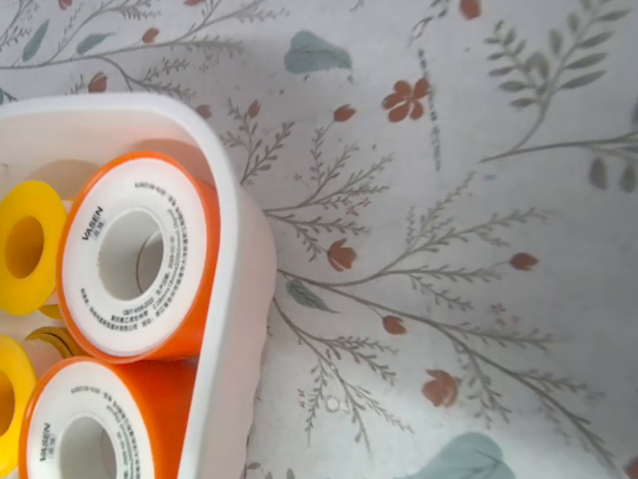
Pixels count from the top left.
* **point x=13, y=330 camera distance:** 197 millimetres.
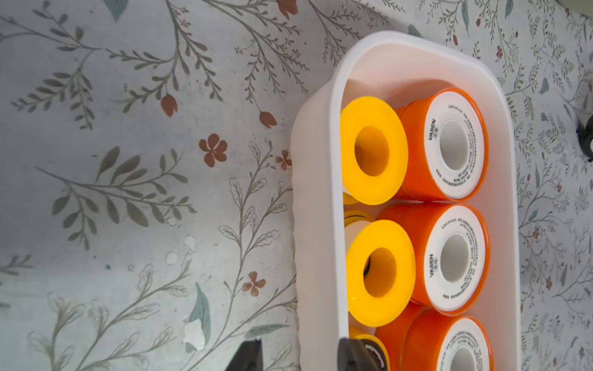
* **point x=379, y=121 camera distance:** 163 millimetres.
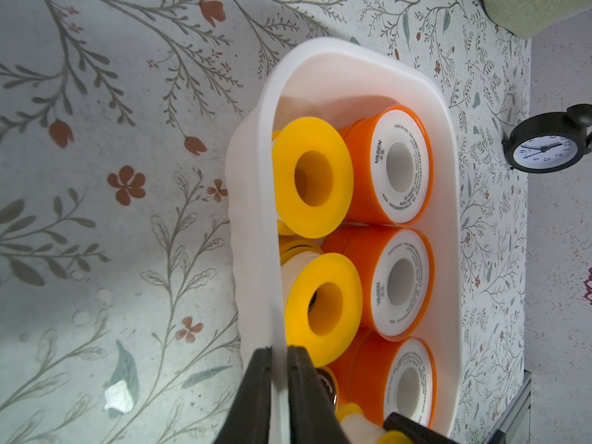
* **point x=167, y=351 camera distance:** 128 millimetres.
